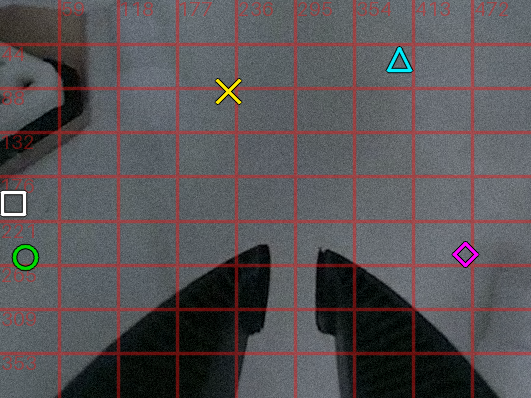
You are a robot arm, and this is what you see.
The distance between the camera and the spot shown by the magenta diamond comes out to 20 cm.
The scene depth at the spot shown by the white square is 20 cm.
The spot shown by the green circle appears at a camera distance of 19 cm.
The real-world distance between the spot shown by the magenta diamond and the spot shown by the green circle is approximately 16 cm.
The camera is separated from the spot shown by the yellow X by 21 cm.
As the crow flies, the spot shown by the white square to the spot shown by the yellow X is 9 cm.
